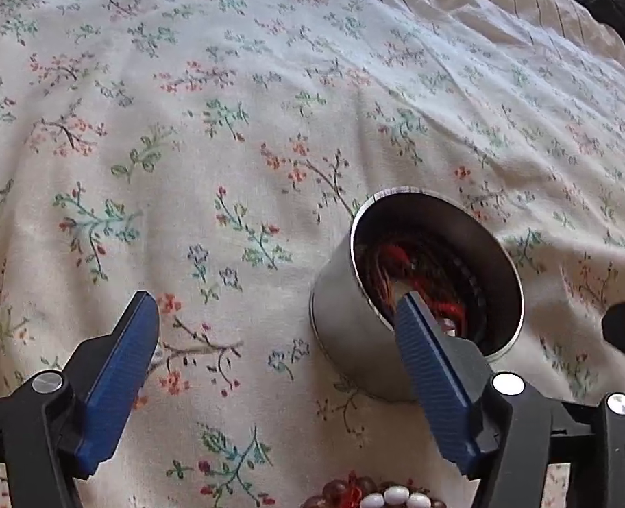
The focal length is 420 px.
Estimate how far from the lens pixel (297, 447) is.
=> Approx. 167mm
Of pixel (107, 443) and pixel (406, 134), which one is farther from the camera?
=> Pixel (406, 134)
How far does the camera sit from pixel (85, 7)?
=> Approx. 305mm
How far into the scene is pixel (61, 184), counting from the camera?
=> Approx. 188mm
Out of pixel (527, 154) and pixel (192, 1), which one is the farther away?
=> Pixel (192, 1)
